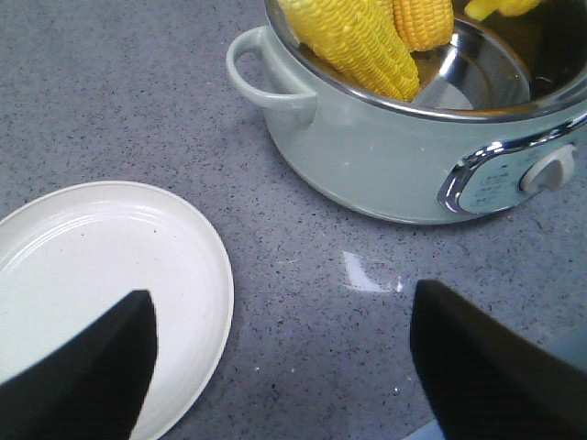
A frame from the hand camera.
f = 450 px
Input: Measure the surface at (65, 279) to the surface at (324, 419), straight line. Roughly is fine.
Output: 8 in
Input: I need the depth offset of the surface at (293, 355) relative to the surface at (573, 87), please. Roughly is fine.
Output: 2 in
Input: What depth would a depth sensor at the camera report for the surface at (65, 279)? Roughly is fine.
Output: 13 in
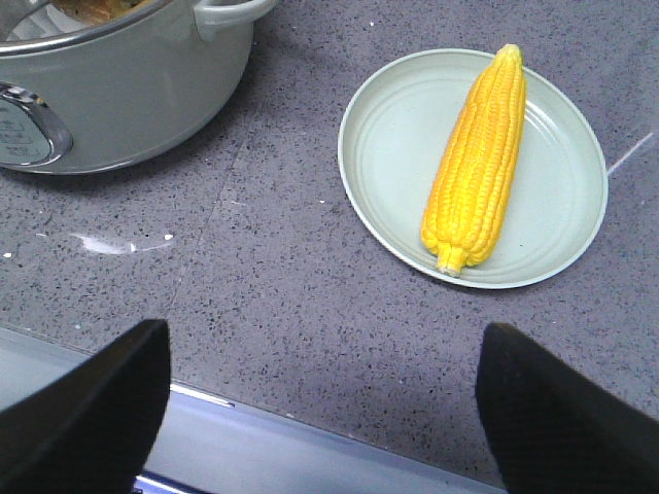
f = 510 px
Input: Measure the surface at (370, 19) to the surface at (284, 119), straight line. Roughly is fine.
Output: 5 in
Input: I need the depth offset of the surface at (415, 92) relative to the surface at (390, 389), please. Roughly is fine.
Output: 3 in
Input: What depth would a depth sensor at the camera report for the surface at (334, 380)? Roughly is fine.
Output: 13 in
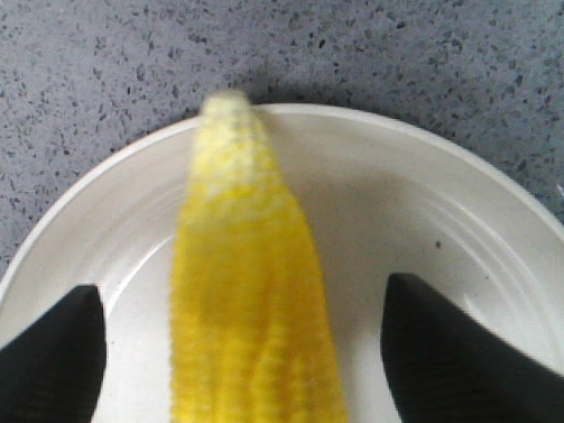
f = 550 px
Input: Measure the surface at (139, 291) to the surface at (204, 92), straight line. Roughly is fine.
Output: 3 in
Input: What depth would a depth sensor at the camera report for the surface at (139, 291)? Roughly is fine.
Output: 7 in
